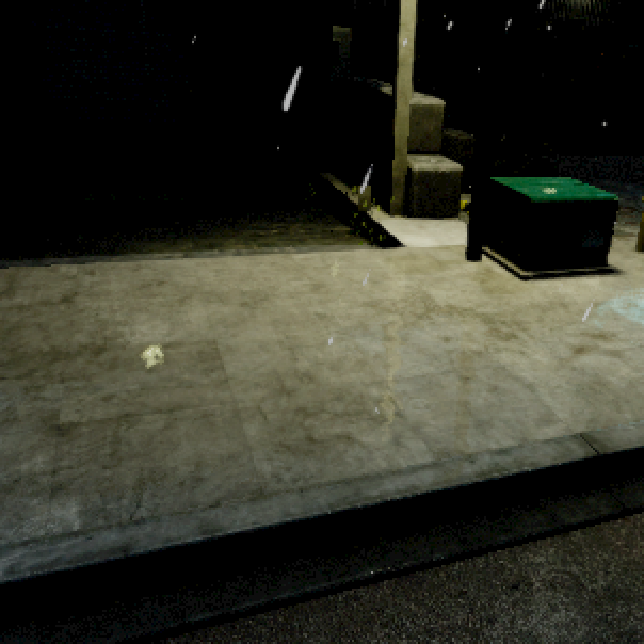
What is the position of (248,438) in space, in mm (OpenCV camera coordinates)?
(-500, 873, 5334)

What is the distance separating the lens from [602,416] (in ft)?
18.0

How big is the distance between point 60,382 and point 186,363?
0.98 m

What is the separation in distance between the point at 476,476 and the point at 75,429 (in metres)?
2.97

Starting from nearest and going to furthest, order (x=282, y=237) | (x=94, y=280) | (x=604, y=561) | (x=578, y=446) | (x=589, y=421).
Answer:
(x=604, y=561)
(x=578, y=446)
(x=589, y=421)
(x=94, y=280)
(x=282, y=237)

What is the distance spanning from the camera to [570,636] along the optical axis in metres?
3.79

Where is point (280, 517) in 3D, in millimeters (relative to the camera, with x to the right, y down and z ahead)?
(-223, 1233, 4450)

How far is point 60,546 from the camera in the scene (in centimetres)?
430

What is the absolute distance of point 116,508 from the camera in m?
4.64

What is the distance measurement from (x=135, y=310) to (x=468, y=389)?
11.9 ft

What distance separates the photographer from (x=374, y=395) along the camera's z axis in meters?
5.90

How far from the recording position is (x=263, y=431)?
5412 millimetres

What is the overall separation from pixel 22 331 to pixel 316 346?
2.71 meters

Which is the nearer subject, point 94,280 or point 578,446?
point 578,446

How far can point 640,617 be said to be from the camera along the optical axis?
3877 mm

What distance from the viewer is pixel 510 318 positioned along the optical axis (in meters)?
7.45

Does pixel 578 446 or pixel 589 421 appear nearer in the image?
pixel 578 446

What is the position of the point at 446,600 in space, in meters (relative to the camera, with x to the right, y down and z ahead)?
(0.78, 1.71, 4.11)

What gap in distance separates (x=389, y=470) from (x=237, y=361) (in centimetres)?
215

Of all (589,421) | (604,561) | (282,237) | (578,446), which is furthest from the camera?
(282,237)

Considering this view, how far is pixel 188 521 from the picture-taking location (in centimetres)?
445

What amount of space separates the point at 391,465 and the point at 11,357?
11.8 feet
